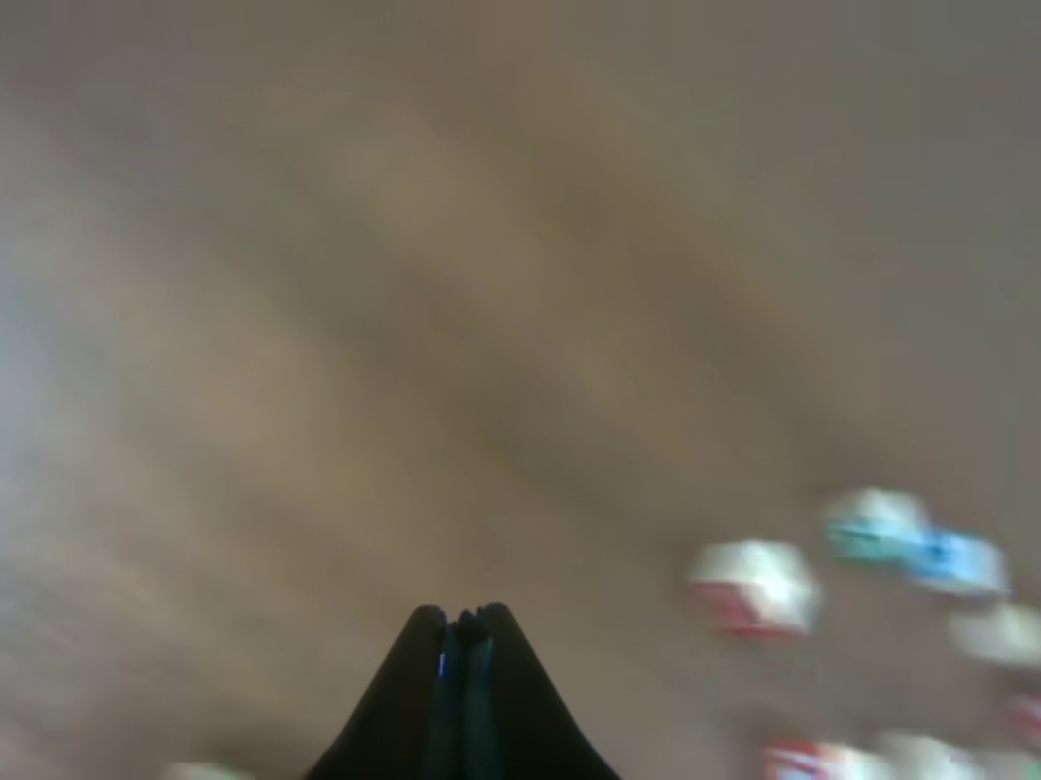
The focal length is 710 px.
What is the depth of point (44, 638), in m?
0.180
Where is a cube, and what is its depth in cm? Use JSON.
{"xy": [755, 588], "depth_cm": 30.7}
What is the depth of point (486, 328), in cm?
30.2
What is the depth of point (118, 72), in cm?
24.0
